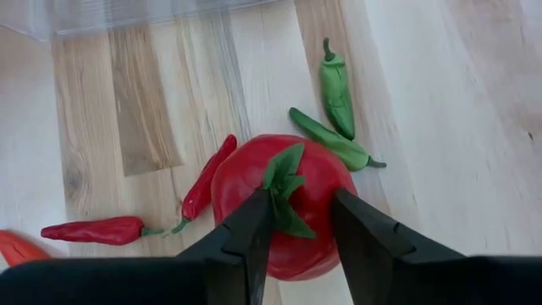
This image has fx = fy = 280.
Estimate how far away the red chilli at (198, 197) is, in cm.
17.2
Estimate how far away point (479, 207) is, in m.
0.151
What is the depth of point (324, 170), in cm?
10.5
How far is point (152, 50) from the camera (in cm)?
17.9
